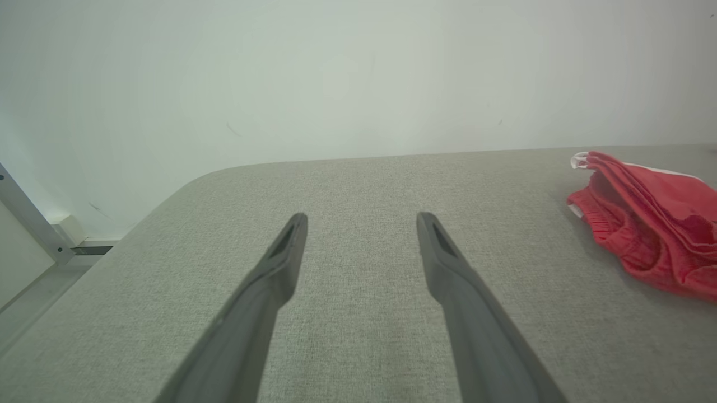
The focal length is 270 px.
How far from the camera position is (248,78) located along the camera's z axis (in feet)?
1.872

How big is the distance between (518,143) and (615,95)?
0.714 feet

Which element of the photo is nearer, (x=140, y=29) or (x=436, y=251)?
(x=436, y=251)

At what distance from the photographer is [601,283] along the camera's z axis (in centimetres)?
21.0

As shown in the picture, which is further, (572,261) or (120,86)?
(120,86)

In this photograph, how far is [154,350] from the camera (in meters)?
0.200

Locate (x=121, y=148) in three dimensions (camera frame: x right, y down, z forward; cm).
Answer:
(-60.6, -16.4, 66.4)

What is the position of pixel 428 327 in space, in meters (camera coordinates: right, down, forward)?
(0.051, 0.084, 0.197)

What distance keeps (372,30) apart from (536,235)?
48.1 cm

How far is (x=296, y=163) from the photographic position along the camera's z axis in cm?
47.4

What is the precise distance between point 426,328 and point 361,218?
14.1cm

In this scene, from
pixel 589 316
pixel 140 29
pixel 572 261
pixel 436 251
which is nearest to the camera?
pixel 436 251

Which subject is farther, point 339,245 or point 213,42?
point 213,42

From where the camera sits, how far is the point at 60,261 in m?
0.714

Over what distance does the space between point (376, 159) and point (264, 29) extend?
0.357m

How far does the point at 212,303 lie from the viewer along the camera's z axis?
0.230 metres

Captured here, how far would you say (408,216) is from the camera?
297 millimetres

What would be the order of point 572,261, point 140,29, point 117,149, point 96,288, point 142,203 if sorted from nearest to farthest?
point 572,261, point 96,288, point 140,29, point 117,149, point 142,203

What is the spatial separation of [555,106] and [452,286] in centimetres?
68.7

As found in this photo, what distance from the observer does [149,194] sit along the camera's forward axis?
732 mm

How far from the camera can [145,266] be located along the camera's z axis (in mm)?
283

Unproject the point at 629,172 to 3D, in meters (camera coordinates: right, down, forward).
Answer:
(0.237, -0.036, 0.227)

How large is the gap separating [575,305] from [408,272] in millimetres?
127
